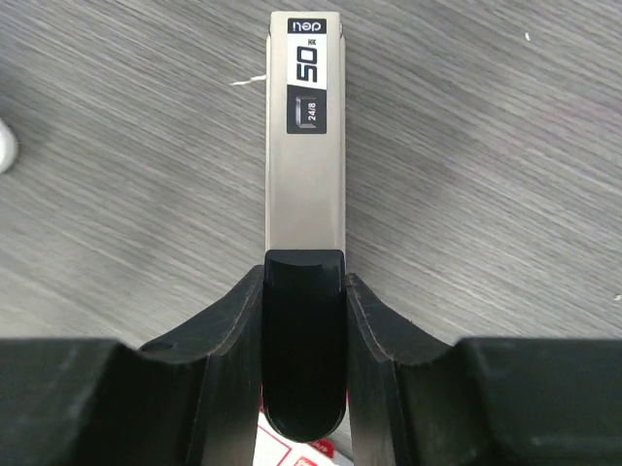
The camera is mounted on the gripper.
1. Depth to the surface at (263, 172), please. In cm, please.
17.6 cm
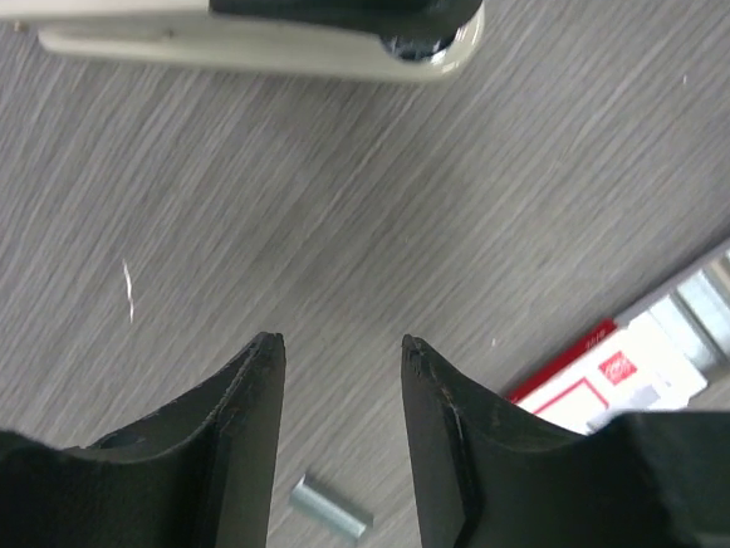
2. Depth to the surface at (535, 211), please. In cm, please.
17.5 cm
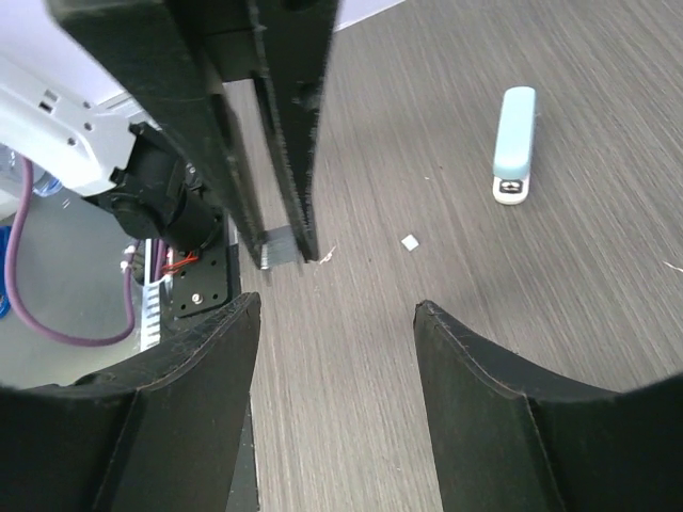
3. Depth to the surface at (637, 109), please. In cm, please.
37.1 cm
